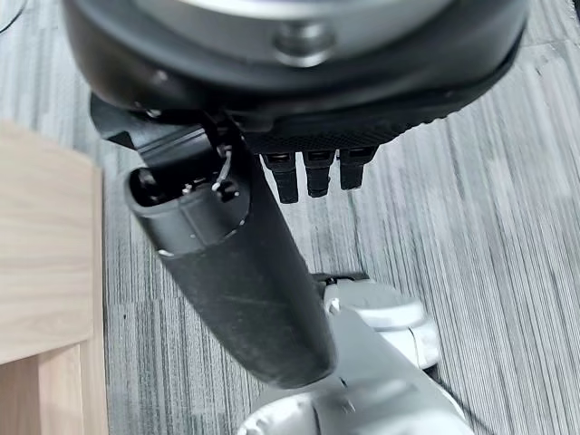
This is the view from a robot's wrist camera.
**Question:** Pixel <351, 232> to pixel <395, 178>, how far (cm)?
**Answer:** Looks like 14.9 centimeters.

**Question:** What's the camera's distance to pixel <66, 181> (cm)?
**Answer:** Pixel <66, 181> sits about 57.6 centimeters away.

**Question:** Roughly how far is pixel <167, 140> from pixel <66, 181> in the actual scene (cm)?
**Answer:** About 67.9 centimeters, straight-line.

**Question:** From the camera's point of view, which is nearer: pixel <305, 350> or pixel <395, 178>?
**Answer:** Pixel <305, 350> is closer to the camera.

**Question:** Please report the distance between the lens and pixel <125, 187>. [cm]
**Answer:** 6.3 centimeters or so.

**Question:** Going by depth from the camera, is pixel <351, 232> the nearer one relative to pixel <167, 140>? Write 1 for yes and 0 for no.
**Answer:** 0

